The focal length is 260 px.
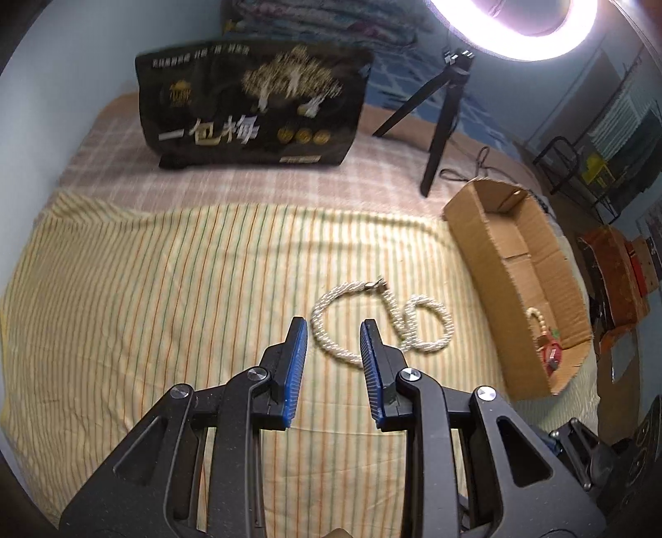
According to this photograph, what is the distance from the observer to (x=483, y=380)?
21.1 cm

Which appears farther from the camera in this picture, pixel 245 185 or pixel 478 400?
pixel 245 185

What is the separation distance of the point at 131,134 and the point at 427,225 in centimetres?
43.1

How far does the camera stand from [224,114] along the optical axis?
210 millimetres

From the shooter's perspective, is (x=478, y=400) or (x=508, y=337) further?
(x=508, y=337)

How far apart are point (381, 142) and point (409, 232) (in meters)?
0.168

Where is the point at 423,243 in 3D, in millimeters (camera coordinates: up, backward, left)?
(20, -270, -102)

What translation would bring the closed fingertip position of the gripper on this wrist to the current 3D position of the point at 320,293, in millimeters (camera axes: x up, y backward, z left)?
(7, -88, 9)

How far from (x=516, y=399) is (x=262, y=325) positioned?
0.929 feet

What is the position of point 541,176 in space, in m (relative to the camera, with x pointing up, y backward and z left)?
(0.639, -1.366, -1.591)

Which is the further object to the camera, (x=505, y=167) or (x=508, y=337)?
(x=505, y=167)

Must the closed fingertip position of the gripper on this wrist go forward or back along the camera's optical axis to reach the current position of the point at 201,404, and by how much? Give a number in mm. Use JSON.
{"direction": "back", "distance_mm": 69}

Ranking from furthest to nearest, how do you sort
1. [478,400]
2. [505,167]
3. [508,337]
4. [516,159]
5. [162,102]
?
[516,159] > [505,167] > [508,337] > [162,102] > [478,400]

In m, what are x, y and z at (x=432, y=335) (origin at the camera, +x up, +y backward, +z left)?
(-0.071, -0.223, -0.096)

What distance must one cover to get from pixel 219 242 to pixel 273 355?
0.522ft

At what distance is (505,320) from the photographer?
0.215 meters

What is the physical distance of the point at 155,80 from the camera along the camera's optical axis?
0.499 feet

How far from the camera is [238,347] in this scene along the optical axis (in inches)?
7.13

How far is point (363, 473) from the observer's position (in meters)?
0.153

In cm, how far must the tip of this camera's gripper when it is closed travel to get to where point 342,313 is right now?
8.6

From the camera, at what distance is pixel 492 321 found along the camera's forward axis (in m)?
0.235

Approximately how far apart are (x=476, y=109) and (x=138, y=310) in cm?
101.2

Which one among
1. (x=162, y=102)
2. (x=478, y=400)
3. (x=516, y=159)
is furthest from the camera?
(x=516, y=159)

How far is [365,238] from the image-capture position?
254 millimetres

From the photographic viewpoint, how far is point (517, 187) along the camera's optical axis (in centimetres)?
29.1

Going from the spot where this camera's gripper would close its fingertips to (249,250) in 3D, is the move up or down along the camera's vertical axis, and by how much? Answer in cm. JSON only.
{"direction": "up", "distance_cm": 4.4}

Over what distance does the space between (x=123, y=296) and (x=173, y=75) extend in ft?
0.685
